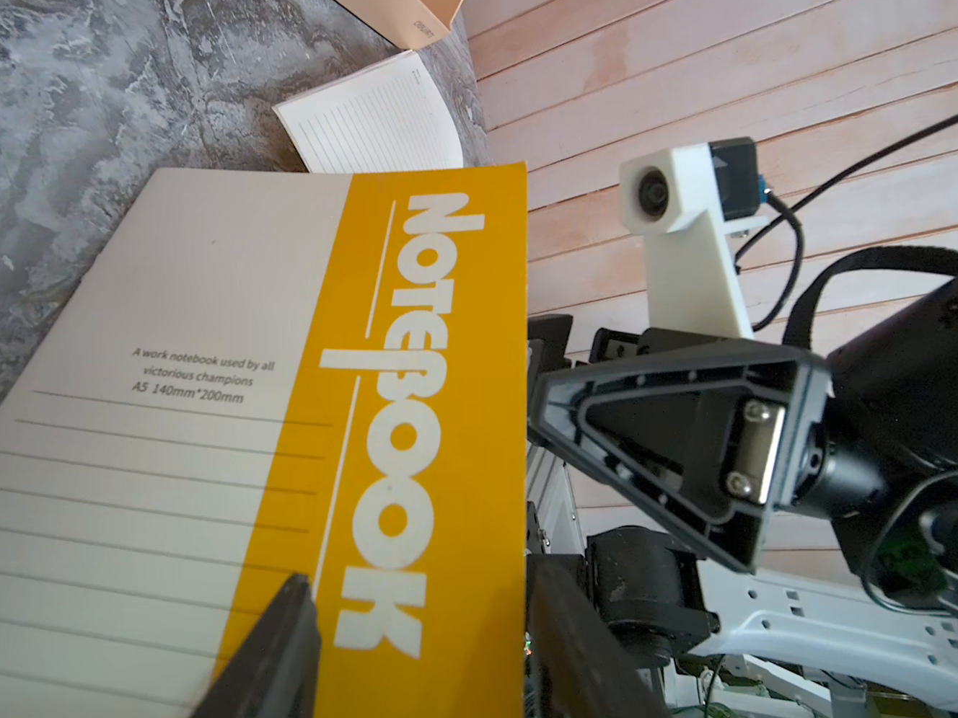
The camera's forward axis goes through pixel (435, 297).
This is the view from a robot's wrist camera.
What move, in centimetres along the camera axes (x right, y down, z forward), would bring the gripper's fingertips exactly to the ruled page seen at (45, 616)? -7.9, 0.9, 0.6
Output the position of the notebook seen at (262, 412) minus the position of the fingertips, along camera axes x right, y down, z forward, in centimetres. -4.1, -2.7, 2.7
